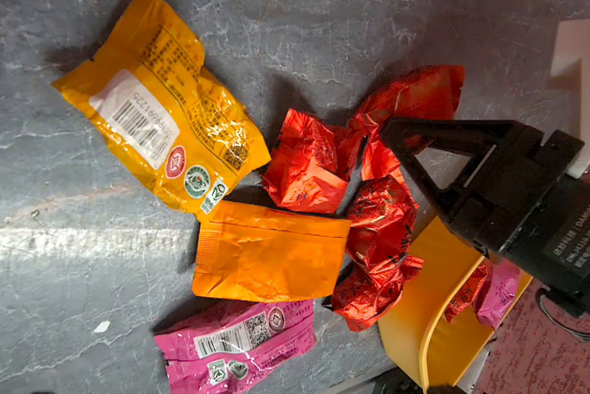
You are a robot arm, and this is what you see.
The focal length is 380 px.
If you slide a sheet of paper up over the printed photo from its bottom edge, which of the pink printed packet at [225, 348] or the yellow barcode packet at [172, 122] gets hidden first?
the pink printed packet
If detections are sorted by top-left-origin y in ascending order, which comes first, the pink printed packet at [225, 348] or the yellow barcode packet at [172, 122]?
the yellow barcode packet
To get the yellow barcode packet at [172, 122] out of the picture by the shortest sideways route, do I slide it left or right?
left
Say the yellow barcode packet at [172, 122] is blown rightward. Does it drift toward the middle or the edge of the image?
the middle
